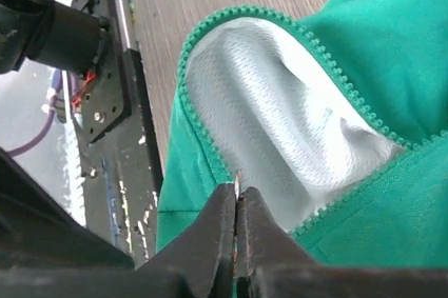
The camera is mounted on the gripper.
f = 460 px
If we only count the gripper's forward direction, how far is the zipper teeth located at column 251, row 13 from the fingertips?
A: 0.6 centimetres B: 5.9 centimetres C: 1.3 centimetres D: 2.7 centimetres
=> B
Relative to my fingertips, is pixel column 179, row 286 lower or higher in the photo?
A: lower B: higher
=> A
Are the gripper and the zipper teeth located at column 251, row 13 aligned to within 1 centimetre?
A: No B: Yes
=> A
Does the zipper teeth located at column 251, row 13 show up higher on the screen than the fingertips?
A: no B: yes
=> B
